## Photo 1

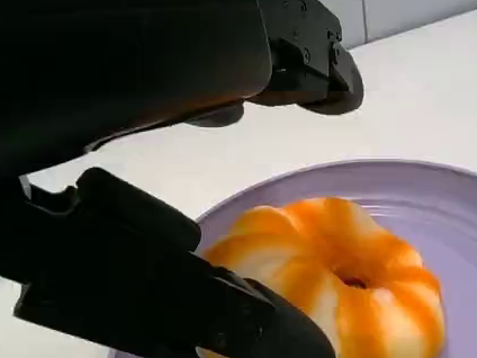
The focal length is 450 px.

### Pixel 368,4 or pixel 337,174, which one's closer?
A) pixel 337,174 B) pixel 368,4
A

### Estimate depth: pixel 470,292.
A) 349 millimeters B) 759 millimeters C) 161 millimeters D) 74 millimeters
C

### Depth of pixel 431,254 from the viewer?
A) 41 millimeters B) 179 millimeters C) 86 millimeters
B

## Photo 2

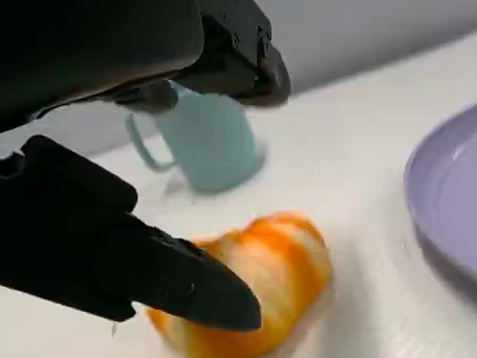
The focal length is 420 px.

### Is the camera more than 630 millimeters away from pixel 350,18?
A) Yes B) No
B

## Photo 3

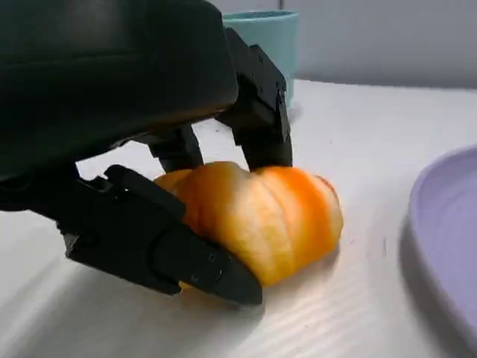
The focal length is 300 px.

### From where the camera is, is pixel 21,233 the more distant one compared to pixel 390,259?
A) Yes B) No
A

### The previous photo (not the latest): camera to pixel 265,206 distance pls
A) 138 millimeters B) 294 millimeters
B

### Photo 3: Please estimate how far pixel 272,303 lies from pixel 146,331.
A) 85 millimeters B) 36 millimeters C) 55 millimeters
C

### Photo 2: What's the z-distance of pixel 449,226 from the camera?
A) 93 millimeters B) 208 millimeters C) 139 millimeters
B

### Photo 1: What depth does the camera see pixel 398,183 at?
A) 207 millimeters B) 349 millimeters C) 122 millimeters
A

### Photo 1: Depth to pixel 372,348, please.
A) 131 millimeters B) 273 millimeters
A

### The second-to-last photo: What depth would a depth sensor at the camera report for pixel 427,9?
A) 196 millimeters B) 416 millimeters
B

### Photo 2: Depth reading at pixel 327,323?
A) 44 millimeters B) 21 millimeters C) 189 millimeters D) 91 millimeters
C

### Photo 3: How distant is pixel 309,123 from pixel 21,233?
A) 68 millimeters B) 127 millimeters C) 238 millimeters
C

